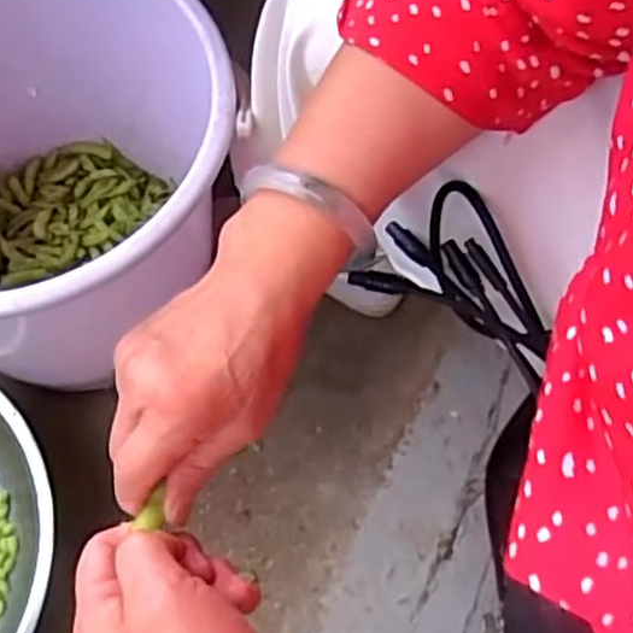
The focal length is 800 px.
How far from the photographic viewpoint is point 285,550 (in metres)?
0.761

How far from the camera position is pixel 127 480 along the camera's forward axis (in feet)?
1.099

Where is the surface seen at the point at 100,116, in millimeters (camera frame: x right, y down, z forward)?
(-227, -211, 807)

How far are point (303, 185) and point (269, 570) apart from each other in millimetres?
496

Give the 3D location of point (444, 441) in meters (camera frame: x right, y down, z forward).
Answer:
(0.122, 0.119, 0.795)

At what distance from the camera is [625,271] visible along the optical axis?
0.239m

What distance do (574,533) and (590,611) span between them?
2.6 cm

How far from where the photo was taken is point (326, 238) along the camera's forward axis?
1.151 ft

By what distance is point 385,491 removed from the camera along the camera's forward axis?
785 mm

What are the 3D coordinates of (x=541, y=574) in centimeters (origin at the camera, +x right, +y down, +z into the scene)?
(7.9, 9.0, 29.6)

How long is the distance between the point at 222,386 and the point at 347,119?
129 mm

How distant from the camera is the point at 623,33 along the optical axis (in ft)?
0.991

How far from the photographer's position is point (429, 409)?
0.817 metres

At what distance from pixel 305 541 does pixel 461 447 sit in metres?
0.174

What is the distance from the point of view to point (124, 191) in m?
0.825

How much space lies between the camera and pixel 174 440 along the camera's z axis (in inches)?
12.67
